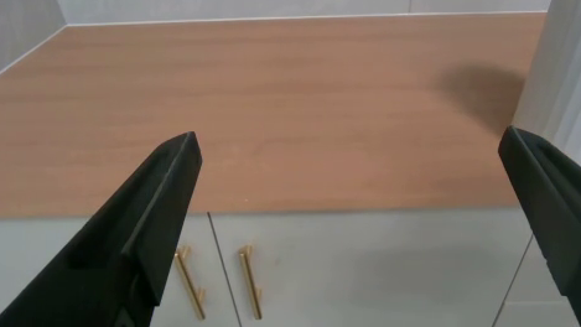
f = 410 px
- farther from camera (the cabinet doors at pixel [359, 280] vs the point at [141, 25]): the point at [141, 25]
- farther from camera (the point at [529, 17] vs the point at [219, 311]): the point at [529, 17]
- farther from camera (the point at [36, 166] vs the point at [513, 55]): the point at [513, 55]
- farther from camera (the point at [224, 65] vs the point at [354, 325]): the point at [224, 65]
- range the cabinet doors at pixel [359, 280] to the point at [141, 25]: 74.3 cm
